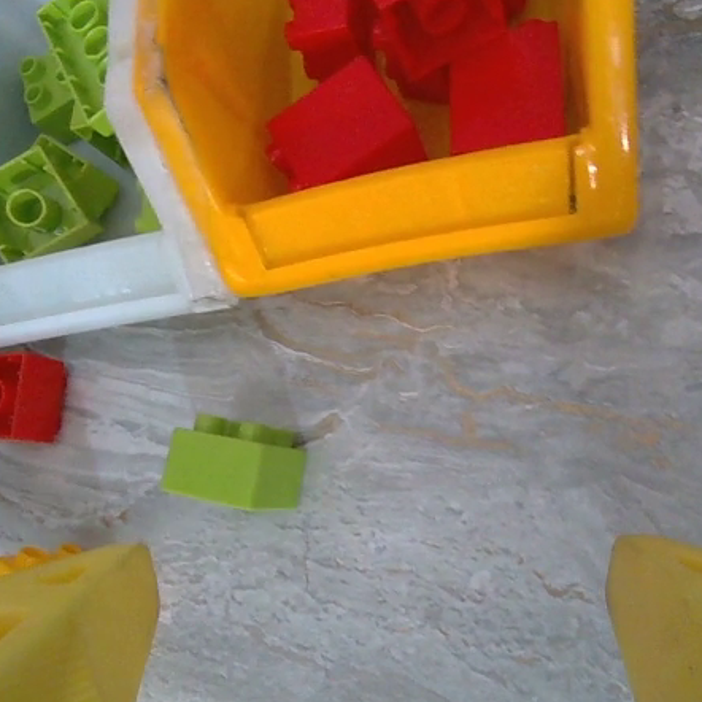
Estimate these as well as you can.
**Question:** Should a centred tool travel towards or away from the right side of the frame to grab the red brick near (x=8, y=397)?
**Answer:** away from

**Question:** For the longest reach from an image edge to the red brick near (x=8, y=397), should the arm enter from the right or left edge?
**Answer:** right

